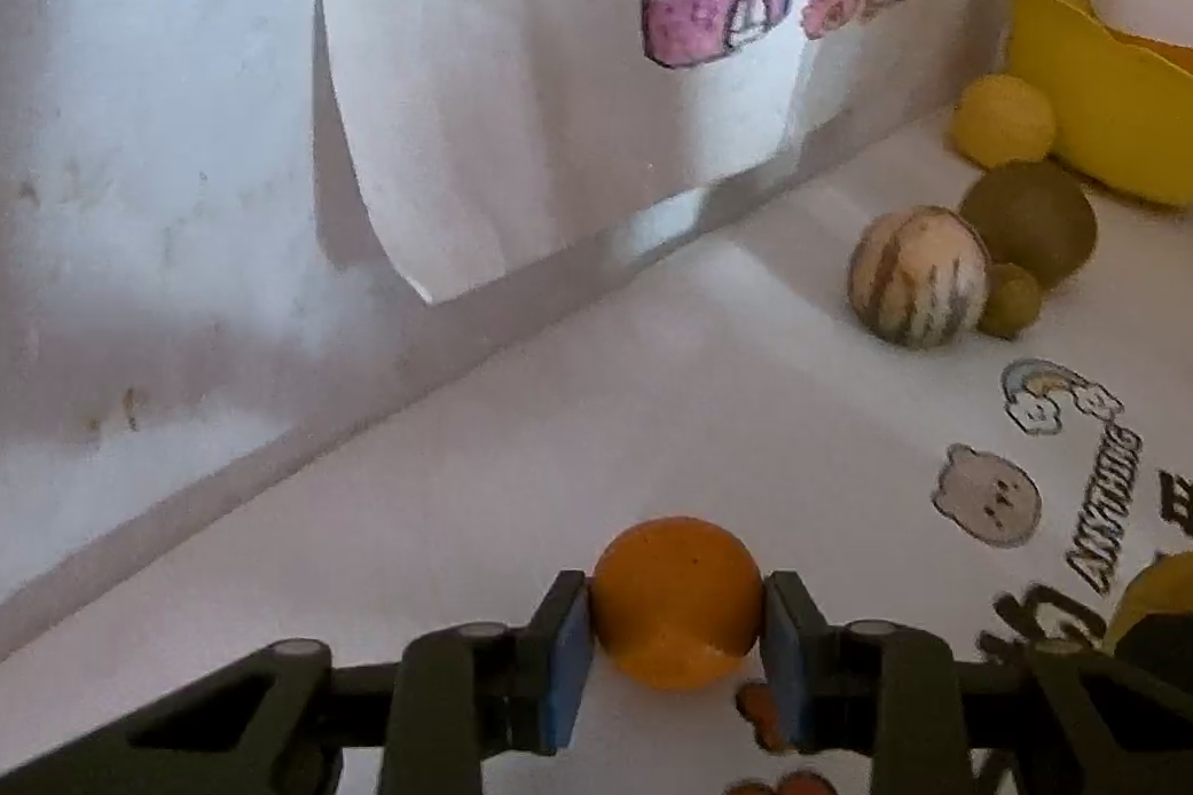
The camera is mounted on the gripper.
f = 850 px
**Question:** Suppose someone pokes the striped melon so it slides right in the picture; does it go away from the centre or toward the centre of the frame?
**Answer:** Away from the centre

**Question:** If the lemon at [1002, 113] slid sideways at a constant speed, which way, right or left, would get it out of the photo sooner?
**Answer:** Right

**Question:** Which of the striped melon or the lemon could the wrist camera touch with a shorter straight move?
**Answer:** The striped melon

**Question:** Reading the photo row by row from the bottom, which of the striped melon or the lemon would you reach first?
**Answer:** The striped melon

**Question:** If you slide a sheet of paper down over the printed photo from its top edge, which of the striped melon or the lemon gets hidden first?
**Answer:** The lemon

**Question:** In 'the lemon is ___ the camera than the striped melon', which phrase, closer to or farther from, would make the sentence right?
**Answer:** Farther from

